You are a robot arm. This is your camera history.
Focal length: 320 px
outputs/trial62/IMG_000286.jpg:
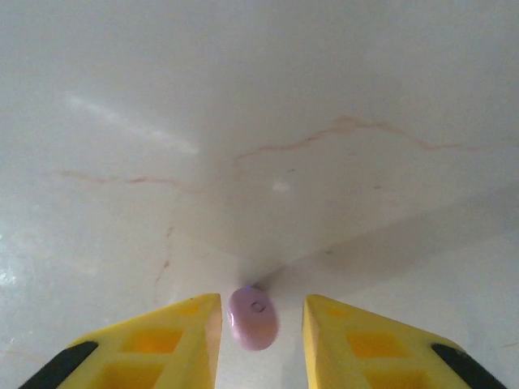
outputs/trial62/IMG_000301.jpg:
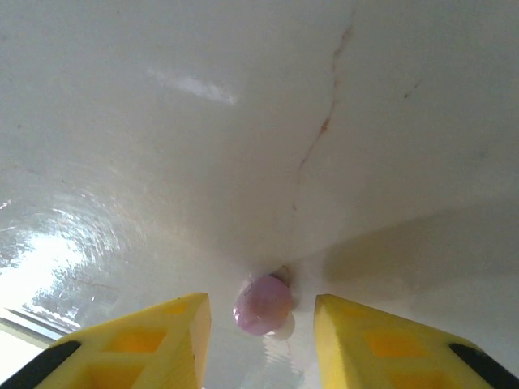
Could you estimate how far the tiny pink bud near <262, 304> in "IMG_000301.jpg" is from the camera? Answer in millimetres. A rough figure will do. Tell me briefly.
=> The tiny pink bud near <262, 304> in "IMG_000301.jpg" is at a depth of 98 mm.
